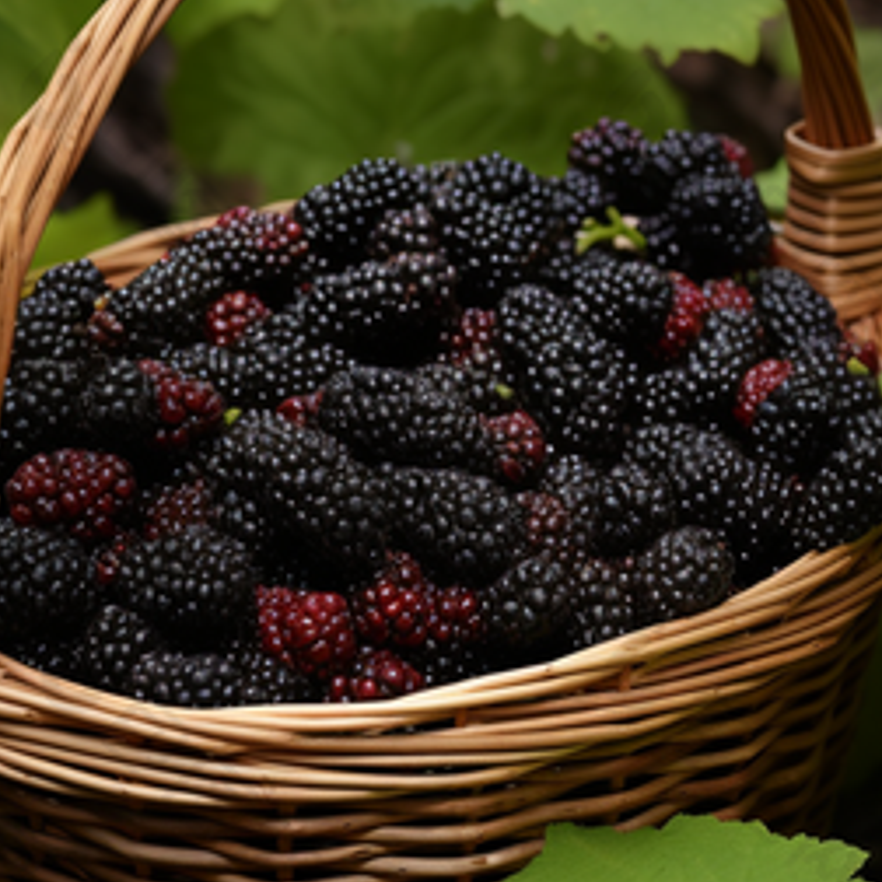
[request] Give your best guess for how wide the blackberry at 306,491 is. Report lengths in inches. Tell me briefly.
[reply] roughly 0.7 in
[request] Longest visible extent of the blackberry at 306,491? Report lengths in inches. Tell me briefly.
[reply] Best guess, 1.3 in.
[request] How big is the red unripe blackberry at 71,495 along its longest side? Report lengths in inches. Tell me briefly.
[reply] I'd say 0.9 in.
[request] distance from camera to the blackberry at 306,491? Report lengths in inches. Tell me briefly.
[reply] I'd estimate 15.9 in.
